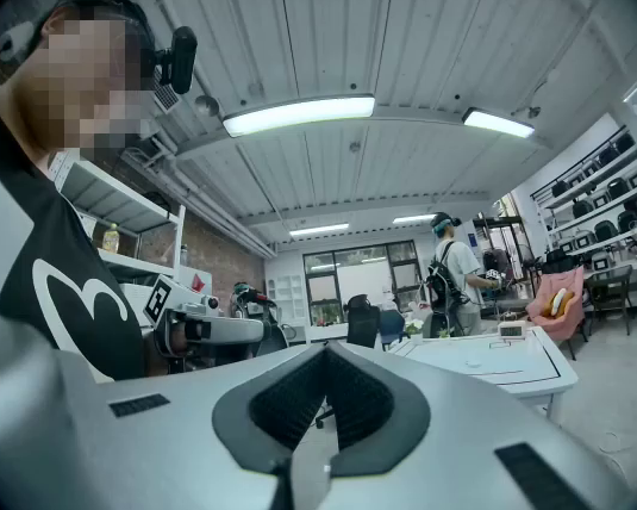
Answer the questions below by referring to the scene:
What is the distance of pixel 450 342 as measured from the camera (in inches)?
30.39

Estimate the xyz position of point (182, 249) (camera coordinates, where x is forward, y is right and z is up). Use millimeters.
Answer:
(1455, -1260, 49)

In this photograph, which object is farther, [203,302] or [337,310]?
[337,310]

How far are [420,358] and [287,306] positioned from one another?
159.19 inches

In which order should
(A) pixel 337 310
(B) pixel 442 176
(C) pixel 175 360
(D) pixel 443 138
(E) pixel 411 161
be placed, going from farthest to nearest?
1. (A) pixel 337 310
2. (B) pixel 442 176
3. (E) pixel 411 161
4. (D) pixel 443 138
5. (C) pixel 175 360

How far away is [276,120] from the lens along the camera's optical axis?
1.252 metres

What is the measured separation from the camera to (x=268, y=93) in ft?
4.285

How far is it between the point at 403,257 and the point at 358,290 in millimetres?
1501

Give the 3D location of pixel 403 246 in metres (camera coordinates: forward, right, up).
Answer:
(4.649, 2.324, 0.247)

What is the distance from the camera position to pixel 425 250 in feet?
15.030

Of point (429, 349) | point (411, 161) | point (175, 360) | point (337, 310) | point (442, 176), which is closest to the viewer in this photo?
point (175, 360)

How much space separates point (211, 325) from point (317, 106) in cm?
158.6

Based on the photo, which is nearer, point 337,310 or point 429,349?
point 429,349

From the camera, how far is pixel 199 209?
2185 mm

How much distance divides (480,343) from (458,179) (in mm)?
3402

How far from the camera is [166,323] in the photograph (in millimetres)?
174

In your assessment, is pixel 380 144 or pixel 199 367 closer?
pixel 199 367

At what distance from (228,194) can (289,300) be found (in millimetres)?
2896

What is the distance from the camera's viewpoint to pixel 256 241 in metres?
3.737

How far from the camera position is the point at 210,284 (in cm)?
169.1

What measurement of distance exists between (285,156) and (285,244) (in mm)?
2867

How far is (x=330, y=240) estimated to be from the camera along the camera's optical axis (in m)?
4.728

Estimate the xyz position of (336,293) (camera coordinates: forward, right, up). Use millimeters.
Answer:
(4471, 449, -982)
